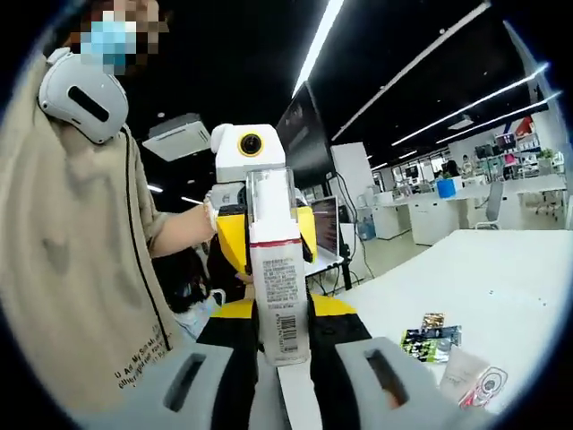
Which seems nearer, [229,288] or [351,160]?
[229,288]

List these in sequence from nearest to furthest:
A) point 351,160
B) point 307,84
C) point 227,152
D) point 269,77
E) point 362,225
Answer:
point 227,152
point 307,84
point 269,77
point 362,225
point 351,160

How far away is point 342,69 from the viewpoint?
1.881 metres

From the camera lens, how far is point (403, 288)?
1.748 ft

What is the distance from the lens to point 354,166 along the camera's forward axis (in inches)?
168.54

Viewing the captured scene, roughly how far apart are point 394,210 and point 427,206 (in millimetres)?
1147

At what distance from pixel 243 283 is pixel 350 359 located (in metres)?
1.620

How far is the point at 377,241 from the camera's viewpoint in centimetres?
342.5

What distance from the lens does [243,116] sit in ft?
8.563

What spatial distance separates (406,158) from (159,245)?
5.905 metres

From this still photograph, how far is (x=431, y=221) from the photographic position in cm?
208.2

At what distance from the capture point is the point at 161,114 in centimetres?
182.6

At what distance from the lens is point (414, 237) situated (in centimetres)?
252.3

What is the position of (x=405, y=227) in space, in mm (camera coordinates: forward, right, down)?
(3267, 2441, 246)

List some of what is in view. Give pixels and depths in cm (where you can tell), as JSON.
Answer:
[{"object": "white table", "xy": [501, 278]}, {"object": "printed barcode label", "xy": [287, 332], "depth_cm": 9.1}]

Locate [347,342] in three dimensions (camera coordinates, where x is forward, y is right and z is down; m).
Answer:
(0.062, 0.026, 0.053)

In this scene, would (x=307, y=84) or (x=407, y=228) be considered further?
(x=407, y=228)

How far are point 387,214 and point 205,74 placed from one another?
3713 mm
